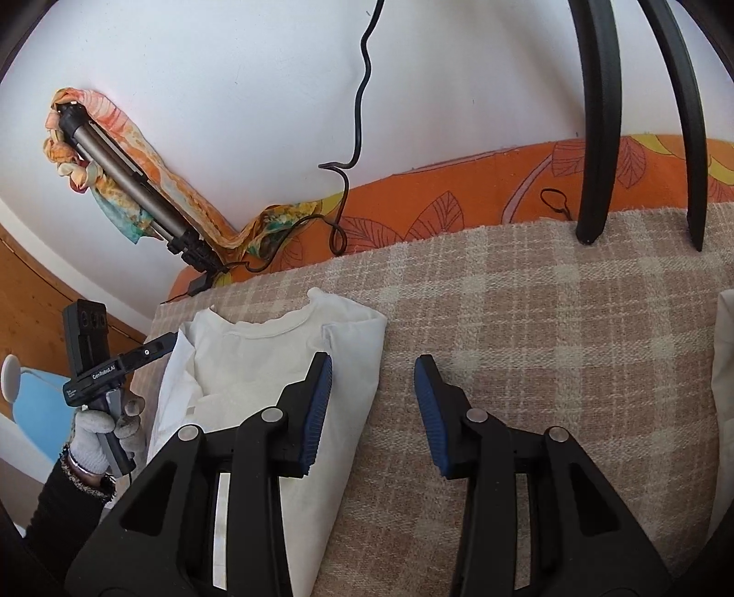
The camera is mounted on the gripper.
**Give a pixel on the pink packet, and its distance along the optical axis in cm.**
Pink packet not visible.

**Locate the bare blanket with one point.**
x=550, y=321

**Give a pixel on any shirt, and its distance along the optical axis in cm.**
x=275, y=367, 17 cm

